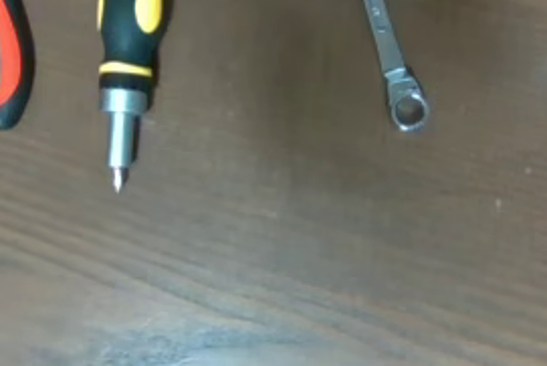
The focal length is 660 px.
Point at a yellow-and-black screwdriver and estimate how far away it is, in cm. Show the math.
Position in the image: (130, 1)
Endpoints: (101, 63), (154, 63)
Apparent size = 154 − 101 = 53 px
Physical size ≈ 2.4 cm
Depth = focal length × physical size ÷ apparent size = 660 × 2.4 ÷ 53 = 29.9 cm
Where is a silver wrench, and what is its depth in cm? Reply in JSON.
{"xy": [408, 106], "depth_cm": 32.0}
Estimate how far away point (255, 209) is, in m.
0.31
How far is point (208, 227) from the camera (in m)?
0.31
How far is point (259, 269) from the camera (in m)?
0.31
